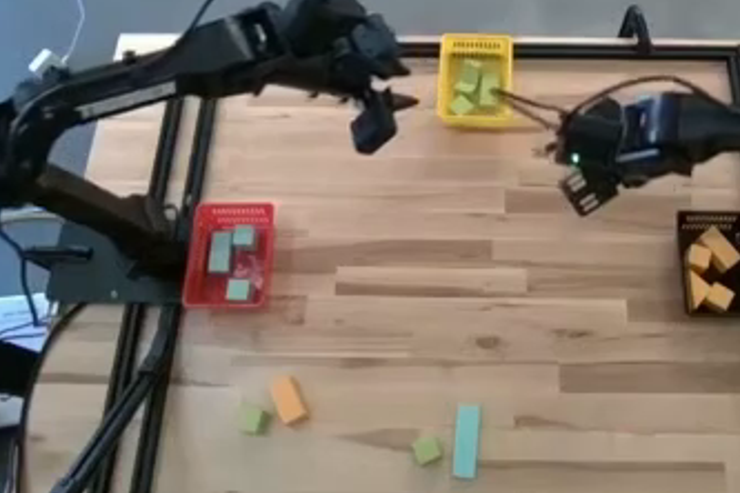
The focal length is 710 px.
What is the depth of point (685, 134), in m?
0.722
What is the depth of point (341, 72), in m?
0.804
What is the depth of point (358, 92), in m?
0.846
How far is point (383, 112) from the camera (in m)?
0.817
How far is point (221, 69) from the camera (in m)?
0.707
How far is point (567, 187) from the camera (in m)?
0.902
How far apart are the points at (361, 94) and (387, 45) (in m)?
0.081
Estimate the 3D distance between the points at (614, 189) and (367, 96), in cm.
33.7
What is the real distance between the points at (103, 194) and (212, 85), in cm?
24.4
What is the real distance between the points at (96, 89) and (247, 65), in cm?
14.2
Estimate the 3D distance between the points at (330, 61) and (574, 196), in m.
0.347
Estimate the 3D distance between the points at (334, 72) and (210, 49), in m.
0.140
